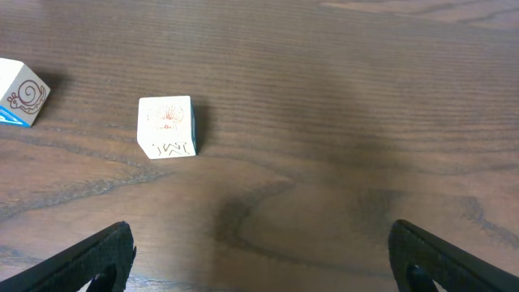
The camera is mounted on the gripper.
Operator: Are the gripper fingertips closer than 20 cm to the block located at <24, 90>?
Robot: Yep.
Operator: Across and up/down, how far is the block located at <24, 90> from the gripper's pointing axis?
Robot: Left by 14.3 cm, up by 3.5 cm.
